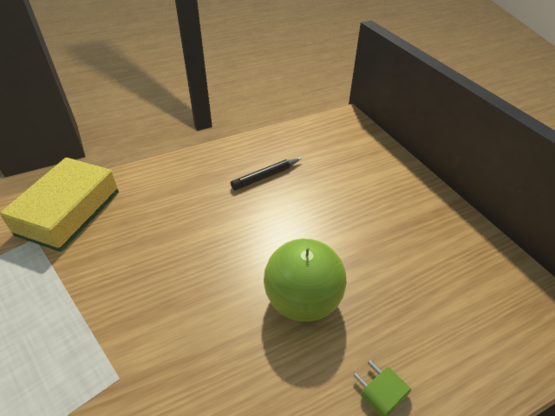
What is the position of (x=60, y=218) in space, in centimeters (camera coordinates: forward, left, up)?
(47.0, 24.6, -1.2)

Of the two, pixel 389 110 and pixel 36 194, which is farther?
pixel 389 110

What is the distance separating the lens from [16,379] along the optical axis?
37.9 cm

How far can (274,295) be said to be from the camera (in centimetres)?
39.0

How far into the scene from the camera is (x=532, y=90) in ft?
7.976

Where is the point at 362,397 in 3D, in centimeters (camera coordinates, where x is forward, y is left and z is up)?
(36.4, -7.5, -16.6)

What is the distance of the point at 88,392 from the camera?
0.372 m

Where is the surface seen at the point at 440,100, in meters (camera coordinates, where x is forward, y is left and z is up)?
(0.540, -0.211, 0.139)

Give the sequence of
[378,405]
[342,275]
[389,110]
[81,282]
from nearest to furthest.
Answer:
1. [378,405]
2. [342,275]
3. [81,282]
4. [389,110]

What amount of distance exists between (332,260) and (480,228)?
0.783ft

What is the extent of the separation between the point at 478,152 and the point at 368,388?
0.317 meters

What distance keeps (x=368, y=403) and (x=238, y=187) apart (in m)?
0.308

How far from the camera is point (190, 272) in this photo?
1.529 ft

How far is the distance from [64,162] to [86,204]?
0.081 m

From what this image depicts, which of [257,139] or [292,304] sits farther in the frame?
[257,139]

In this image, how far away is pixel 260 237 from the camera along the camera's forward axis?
504 mm

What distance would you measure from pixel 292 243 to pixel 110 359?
0.204 meters

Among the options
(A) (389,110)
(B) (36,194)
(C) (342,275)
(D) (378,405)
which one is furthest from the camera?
(A) (389,110)

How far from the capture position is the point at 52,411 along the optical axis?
360mm

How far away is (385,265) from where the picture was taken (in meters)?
0.475

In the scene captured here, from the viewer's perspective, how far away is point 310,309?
381 mm

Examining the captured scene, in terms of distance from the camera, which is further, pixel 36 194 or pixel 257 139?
pixel 257 139

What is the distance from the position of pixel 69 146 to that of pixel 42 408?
5.719 feet
